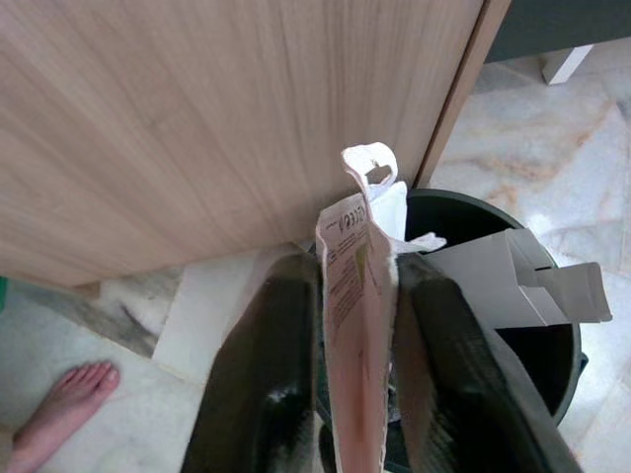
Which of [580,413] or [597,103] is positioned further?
[597,103]

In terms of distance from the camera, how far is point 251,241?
0.628 m

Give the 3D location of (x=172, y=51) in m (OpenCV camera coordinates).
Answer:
(-0.092, -0.119, 0.259)

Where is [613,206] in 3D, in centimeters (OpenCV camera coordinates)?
(56.4, -5.6, 75.3)

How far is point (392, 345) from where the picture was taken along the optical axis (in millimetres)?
86

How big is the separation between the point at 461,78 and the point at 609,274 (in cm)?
57.9

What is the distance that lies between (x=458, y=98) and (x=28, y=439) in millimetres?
753

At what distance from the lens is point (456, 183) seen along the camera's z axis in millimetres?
778

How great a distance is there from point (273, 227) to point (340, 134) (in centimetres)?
23.1

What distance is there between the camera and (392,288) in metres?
0.080

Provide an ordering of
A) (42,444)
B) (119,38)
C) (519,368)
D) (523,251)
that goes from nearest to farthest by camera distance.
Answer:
1. (519,368)
2. (119,38)
3. (523,251)
4. (42,444)

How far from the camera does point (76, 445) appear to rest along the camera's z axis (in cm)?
66.0

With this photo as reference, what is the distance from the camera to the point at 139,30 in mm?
239

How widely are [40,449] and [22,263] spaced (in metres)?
0.314

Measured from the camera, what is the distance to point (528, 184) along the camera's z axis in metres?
0.773

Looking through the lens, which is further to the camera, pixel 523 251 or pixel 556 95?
pixel 556 95

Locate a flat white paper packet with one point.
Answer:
(354, 296)

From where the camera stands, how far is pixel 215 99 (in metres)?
0.308
